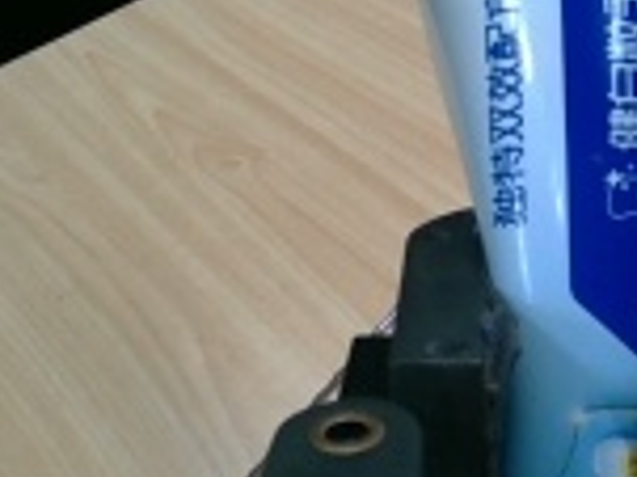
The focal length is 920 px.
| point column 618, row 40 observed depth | 0.075 m |
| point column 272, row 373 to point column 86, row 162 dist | 0.164 m |
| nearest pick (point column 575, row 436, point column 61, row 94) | point column 575, row 436 |
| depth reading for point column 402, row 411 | 0.073 m |
